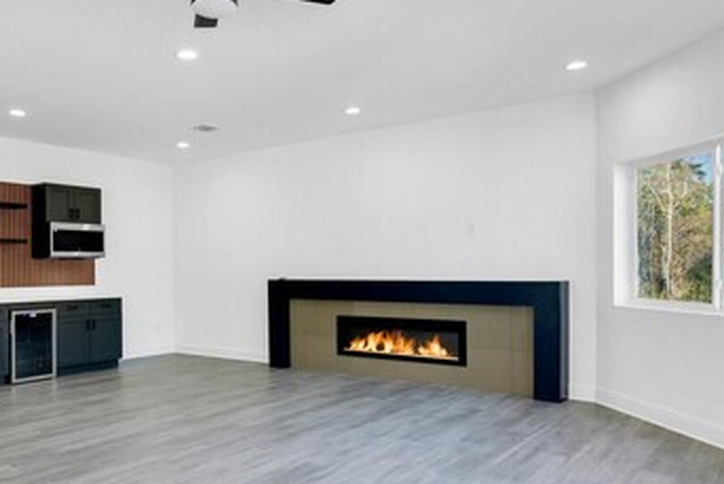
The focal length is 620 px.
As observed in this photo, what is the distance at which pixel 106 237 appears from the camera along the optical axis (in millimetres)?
7974

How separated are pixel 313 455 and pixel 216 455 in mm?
649

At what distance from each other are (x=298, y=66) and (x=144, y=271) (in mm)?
4857

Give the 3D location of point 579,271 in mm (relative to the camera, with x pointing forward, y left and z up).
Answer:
(5993, -1937, -286)

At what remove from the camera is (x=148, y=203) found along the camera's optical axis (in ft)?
28.2

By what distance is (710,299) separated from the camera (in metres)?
4.88

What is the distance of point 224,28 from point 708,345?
396cm

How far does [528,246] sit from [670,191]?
134cm

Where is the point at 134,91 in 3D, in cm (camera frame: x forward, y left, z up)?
(525, 203, 132)

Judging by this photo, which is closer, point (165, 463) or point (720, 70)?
point (165, 463)

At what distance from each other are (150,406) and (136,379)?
58.1 inches

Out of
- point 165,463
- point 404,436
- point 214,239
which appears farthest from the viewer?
point 214,239

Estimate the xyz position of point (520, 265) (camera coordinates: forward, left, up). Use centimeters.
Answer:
(630, -149, -24)

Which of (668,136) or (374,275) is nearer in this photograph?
(668,136)

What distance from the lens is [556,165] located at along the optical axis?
6130mm

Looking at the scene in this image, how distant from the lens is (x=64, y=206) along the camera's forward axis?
713 cm

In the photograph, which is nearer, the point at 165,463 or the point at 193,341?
the point at 165,463

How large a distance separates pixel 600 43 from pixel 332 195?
362 cm

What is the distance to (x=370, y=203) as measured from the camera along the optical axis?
7250 millimetres

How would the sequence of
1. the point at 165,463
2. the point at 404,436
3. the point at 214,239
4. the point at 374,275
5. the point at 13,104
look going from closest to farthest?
the point at 165,463
the point at 404,436
the point at 13,104
the point at 374,275
the point at 214,239

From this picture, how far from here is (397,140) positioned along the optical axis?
23.2ft

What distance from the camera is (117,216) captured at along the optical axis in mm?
8120

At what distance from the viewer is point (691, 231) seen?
16.7ft
